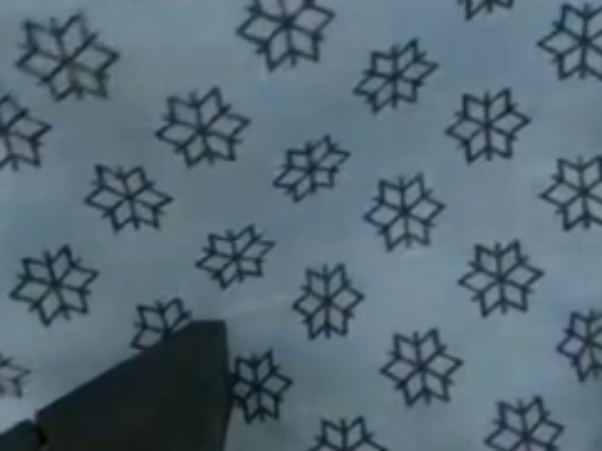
Kindly provide the distance between the spot at pixel (43, 395) and the blue patterned cloth at pixel (501, 63). Measure in inches. Return JSON. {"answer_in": 2.7}
Range to the blue patterned cloth at pixel (501, 63), in inches? Return JSON. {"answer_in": 3.7}
Give me the depth of the spot at pixel (301, 241). Measure in inches. Return JSON. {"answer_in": 3.9}
Tell me if the spot at pixel (85, 395) is beyond 6 inches from the camera. Return JSON. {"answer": false}
Let me know the depth of the spot at pixel (583, 21). Measure in inches. Return JSON. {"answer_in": 3.6}
The spot at pixel (226, 415) is how far from the camera, in inches? Return JSON. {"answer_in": 4.2}
Please report the distance between the lens and the spot at pixel (377, 70). Measure in inches. Return JSON. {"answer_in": 3.7}
